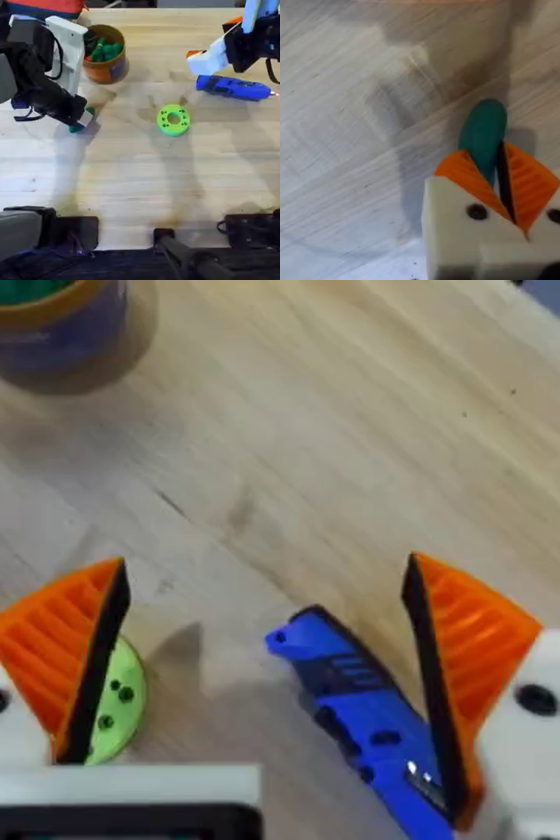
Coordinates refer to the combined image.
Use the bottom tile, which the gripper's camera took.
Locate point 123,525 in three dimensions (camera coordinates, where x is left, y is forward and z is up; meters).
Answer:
(0.107, 0.386, 0.024)

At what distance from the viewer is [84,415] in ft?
1.318

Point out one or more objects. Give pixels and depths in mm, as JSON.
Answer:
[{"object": "blue utility knife", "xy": [364, 723], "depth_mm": 333}]

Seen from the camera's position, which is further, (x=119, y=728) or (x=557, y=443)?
(x=557, y=443)

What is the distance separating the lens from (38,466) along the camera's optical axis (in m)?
0.389

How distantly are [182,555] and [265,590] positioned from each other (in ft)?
0.200

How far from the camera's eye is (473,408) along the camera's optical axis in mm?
440

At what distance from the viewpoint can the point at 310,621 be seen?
0.345 meters

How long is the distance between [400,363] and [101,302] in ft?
0.740

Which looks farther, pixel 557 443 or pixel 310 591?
pixel 557 443

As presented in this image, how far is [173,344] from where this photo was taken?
0.424 m

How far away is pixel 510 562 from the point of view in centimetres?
41.3

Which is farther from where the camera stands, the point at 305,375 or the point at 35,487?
the point at 305,375

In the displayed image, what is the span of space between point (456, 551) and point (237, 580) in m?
0.158

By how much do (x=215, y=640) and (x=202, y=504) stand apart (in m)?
0.095

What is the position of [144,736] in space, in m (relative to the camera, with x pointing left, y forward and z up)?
(0.086, 0.355, -0.111)

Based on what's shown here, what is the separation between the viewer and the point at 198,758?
0.356 meters

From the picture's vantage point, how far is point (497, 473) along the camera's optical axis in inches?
16.89
